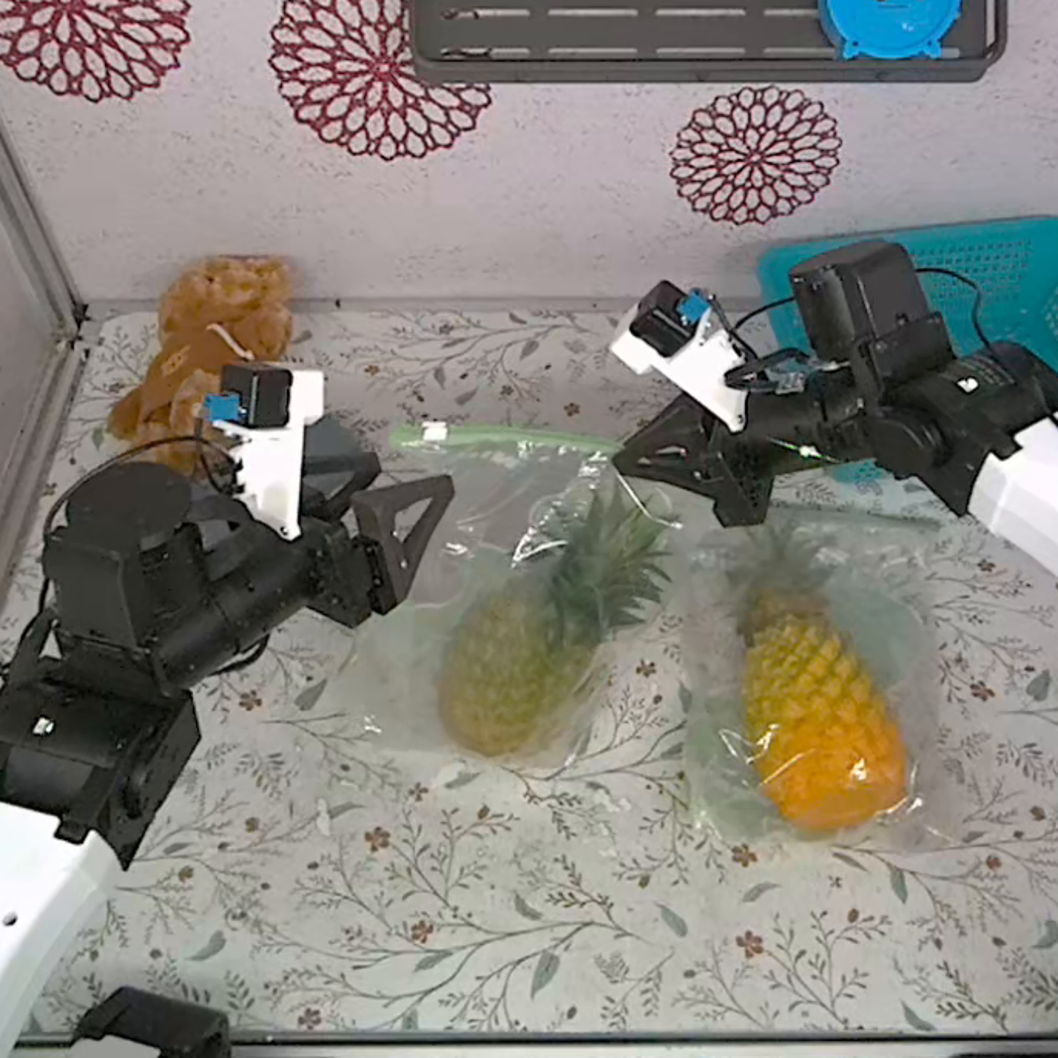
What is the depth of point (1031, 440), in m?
0.548
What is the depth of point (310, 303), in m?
1.280
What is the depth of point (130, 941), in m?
0.832
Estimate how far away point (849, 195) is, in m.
1.186
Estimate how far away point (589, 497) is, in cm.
74.9
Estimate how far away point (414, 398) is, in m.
1.165
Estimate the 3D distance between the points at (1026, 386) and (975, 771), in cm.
46.2
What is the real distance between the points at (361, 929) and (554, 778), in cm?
18.1
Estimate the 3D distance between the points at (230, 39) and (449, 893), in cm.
75.1
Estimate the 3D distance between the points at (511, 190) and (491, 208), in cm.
2.8
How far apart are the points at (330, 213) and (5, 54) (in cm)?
32.6
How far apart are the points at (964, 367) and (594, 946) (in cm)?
50.9
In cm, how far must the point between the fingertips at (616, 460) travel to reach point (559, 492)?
4.5
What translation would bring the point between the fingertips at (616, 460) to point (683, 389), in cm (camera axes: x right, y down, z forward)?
3.5, -4.5, -8.8
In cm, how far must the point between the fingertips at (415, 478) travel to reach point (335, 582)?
10.7
